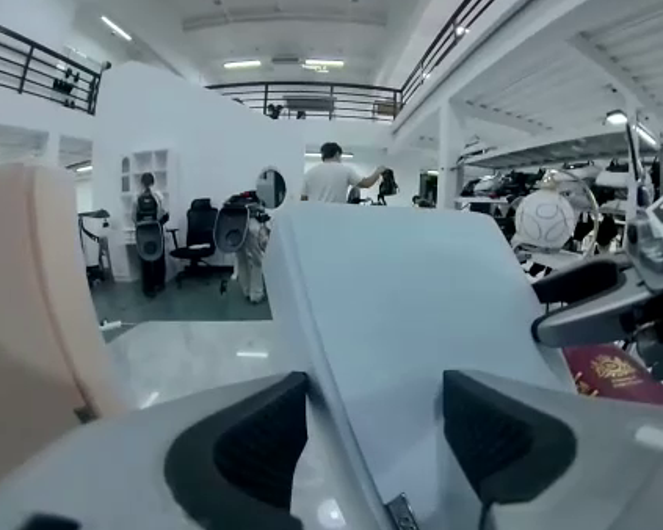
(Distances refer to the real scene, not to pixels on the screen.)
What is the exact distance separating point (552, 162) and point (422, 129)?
94.31 inches

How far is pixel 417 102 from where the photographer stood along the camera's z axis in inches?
114.33

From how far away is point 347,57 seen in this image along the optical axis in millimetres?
5740

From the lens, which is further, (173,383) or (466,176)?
(466,176)

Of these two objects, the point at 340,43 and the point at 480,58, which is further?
the point at 340,43

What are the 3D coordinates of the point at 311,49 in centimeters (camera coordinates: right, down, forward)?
(-84.2, -618.8, 543.7)

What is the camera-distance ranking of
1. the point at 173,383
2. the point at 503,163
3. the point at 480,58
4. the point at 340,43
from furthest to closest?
the point at 340,43 → the point at 503,163 → the point at 480,58 → the point at 173,383

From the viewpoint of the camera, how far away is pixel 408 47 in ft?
13.033

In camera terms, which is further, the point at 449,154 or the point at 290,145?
the point at 290,145

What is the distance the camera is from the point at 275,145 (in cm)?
321.5

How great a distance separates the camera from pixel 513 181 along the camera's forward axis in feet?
5.009

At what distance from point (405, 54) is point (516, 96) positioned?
12.145 feet

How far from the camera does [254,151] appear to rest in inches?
125.89

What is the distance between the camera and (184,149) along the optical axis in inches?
121.20

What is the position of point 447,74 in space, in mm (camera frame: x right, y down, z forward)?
(1228, -2175, 2001)

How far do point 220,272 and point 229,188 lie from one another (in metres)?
1.204

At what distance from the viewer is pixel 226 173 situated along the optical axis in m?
3.218

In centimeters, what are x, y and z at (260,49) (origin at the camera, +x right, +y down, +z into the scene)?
(-231.3, -616.7, 539.9)

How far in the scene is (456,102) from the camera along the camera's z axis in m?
2.211

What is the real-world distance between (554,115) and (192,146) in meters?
5.293

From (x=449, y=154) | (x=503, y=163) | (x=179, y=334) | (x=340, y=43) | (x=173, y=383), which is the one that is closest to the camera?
(x=173, y=383)

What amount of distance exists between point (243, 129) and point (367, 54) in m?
5.378

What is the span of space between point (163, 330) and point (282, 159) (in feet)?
10.558
